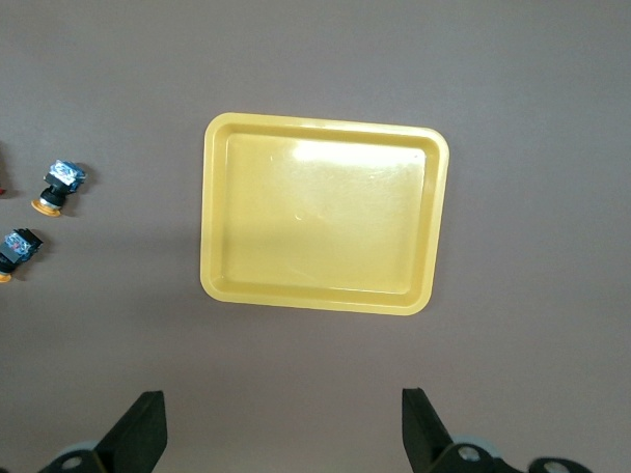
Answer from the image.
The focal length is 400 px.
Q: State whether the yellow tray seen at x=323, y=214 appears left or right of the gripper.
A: right
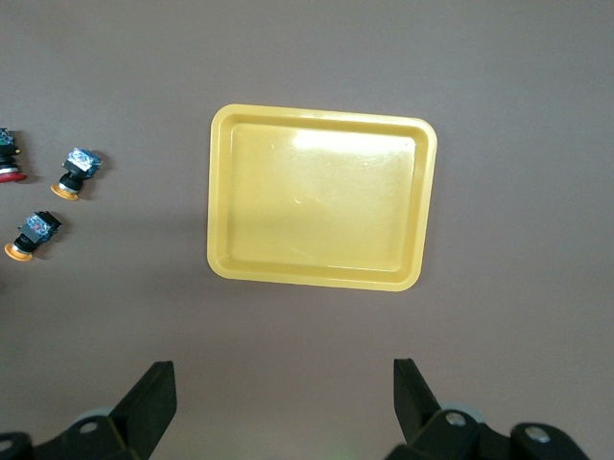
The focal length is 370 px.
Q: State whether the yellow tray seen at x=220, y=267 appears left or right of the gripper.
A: left
